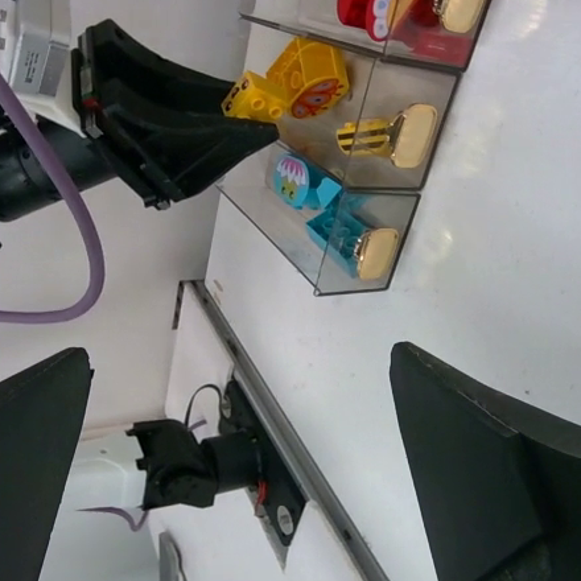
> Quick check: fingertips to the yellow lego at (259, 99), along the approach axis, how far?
0.233 m.
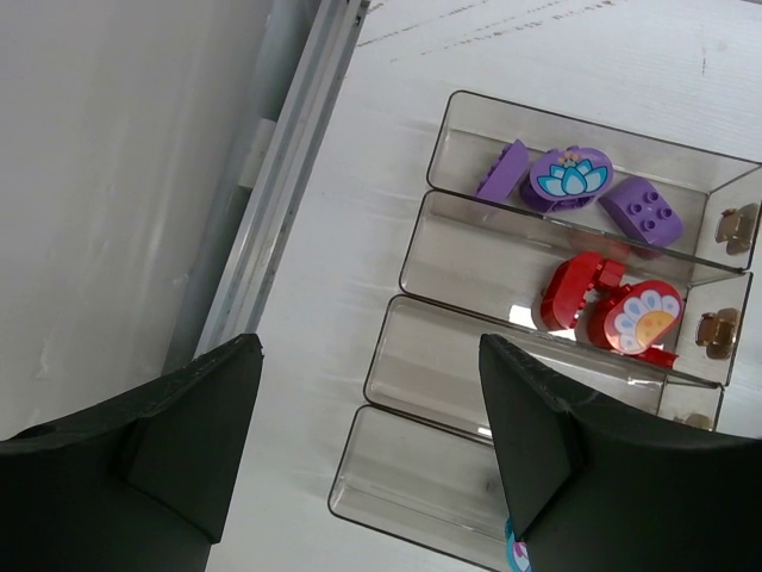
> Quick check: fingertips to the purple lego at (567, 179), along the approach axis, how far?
0.208 m.
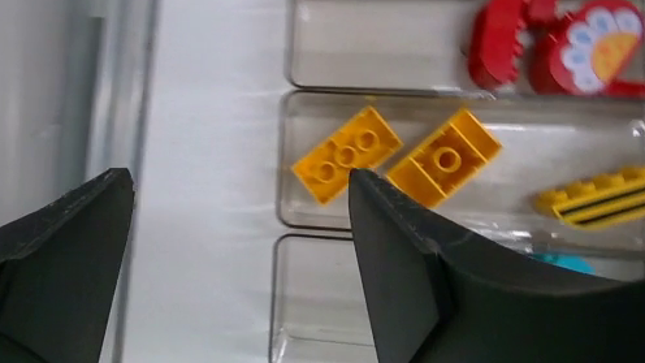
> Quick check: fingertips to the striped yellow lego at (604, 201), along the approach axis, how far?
0.062 m.
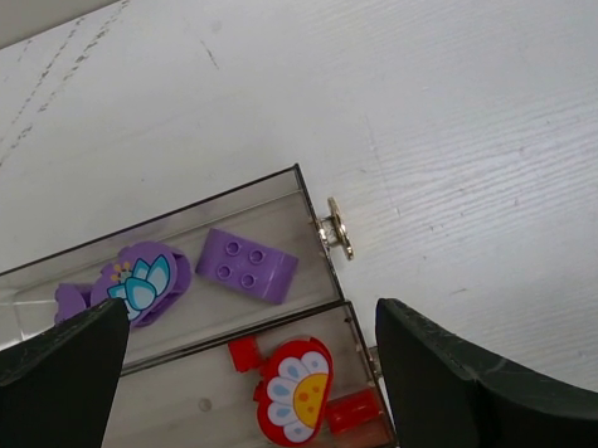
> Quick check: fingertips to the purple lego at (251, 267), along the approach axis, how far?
0.108 m.
